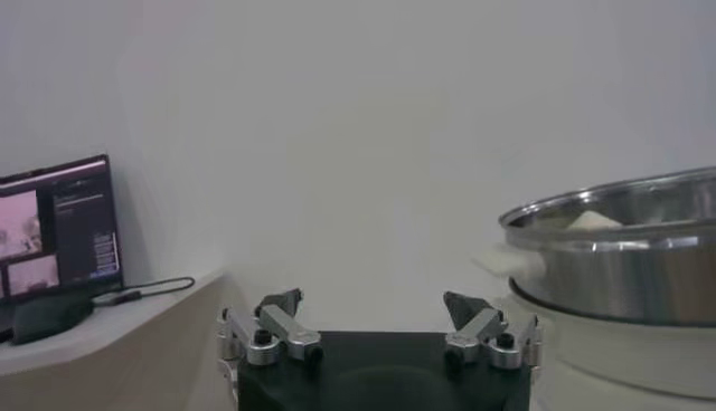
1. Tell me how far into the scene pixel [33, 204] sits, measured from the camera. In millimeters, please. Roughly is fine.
I'd say 700 mm.
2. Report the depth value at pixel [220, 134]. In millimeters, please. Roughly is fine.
It's roughly 694 mm from the lens.
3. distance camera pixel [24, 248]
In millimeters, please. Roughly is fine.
I'd estimate 693 mm.
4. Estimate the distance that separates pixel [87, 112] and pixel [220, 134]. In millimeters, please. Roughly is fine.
It's about 273 mm.
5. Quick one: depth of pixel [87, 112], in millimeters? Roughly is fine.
Roughly 711 mm.
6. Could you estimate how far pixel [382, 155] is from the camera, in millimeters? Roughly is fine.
The depth is 675 mm.
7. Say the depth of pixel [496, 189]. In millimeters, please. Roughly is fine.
665 mm from the camera.
